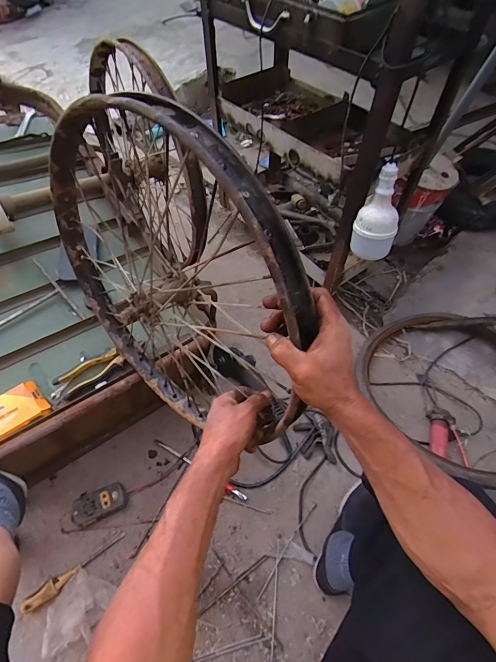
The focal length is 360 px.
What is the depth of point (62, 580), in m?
0.745
